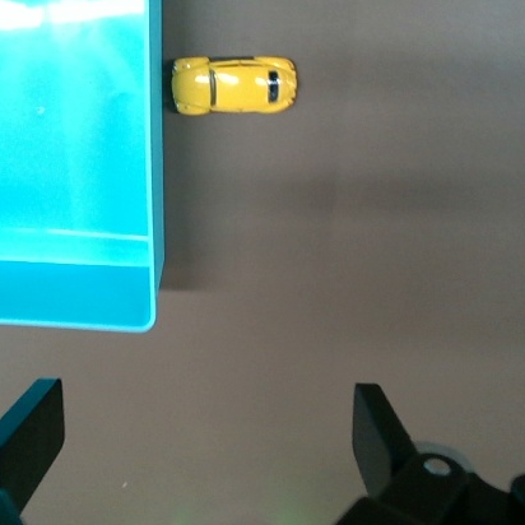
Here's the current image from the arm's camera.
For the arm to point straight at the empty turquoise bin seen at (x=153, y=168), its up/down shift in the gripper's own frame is 0.086 m up.
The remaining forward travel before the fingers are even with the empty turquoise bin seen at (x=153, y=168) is 0.224 m.
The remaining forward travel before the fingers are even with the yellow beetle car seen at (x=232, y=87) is 0.259 m.
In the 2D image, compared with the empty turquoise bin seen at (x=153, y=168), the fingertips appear lower.
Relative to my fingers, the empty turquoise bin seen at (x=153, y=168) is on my left.
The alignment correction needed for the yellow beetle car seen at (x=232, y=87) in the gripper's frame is 0.004 m right and 0.154 m up.
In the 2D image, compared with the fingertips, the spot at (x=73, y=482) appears lower.
